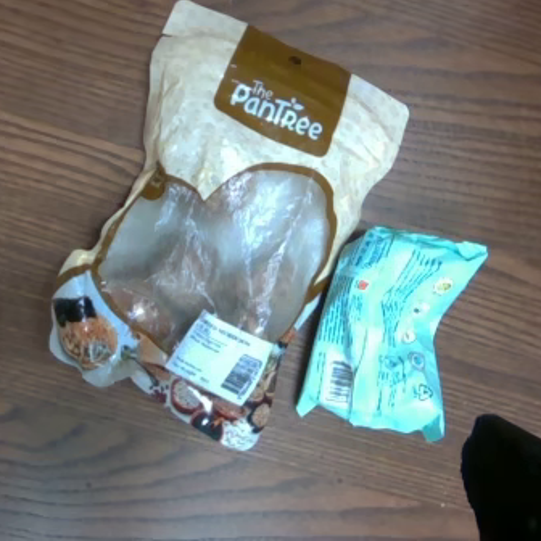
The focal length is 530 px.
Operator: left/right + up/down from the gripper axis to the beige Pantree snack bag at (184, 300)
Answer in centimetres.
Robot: Move the gripper 1.4 centimetres left and 7.2 centimetres down.
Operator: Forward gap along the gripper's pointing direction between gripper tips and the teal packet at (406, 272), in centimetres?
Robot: 18.1 centimetres forward.
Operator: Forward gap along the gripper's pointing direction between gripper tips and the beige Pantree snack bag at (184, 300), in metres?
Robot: 0.166 metres along the approach axis.
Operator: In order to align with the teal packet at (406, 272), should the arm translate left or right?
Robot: Right!
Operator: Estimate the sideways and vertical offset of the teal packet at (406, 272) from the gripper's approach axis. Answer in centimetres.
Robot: The sideways and vertical offset from the gripper's axis to the teal packet at (406, 272) is 10.6 centimetres right and 6.4 centimetres down.
